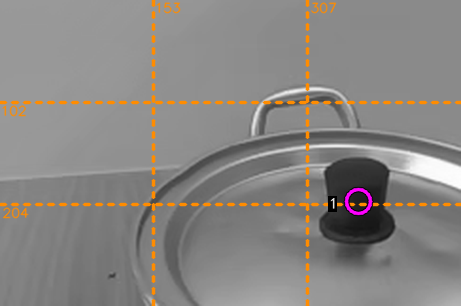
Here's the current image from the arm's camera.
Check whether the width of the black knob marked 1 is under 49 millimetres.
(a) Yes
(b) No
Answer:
a
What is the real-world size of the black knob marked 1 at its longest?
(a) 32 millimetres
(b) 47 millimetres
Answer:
a
